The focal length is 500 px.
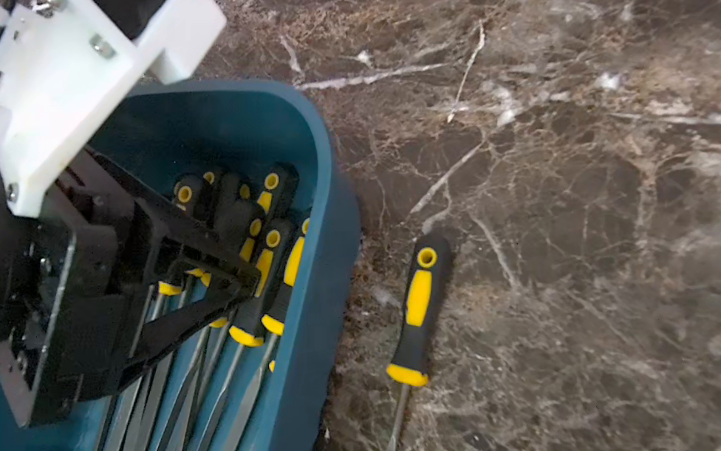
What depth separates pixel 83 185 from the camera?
0.510 feet

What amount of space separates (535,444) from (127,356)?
0.507 ft

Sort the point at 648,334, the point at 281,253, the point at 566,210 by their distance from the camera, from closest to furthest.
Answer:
1. the point at 648,334
2. the point at 566,210
3. the point at 281,253

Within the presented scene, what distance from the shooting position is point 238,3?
1.130ft

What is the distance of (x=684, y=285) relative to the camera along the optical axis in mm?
194

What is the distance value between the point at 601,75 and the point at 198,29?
0.175 m

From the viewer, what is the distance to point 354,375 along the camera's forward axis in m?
0.227

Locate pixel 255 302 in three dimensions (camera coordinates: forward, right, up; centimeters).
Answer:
(23.9, -5.2, -3.6)

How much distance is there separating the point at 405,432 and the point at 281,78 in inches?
8.02

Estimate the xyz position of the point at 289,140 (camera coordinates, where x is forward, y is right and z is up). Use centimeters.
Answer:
(24.3, -3.6, 3.8)

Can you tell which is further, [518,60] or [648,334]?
[518,60]

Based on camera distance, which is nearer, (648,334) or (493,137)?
(648,334)

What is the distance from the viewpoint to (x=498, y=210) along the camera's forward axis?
22.9 centimetres

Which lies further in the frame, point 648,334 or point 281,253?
point 281,253

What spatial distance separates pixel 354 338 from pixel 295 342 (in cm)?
6.8

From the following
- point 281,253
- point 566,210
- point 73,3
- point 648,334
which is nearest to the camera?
point 73,3

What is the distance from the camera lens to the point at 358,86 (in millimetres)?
282

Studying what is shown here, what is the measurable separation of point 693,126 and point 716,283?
6.1 centimetres

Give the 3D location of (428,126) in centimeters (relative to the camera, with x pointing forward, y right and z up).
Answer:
(25.7, 3.4, 4.6)

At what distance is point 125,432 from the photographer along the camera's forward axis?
10.09 inches

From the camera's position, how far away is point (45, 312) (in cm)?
14.6

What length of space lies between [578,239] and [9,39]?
216mm

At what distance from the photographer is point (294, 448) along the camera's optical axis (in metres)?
0.187
